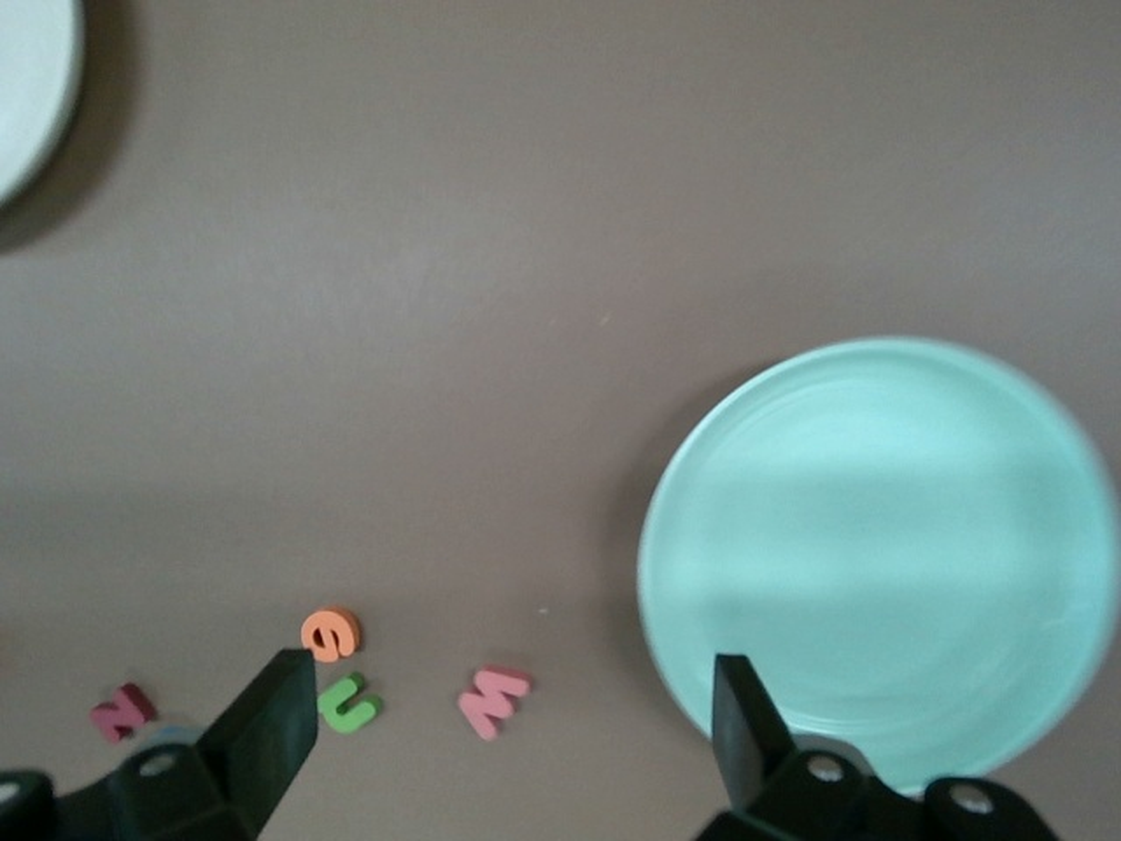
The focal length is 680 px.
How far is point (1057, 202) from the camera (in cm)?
29.1
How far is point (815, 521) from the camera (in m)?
0.30
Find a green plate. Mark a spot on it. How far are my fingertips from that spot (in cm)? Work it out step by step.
Where the fingertips would meet: pixel (520, 670), depth ≈ 16.4 cm
Green plate: pixel (883, 544), depth ≈ 30.2 cm
Forward = object depth − fingertip depth = 30.2 − 16.4 = 13.8 cm
Right of the fingertips ≈ 15.3 cm
Down from the fingertips ≈ -0.6 cm
Distance = √(forward² + right² + down²) = √(13.8² + 15.3² + (-0.6)²) = 20.6 cm
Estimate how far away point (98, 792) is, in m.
0.10
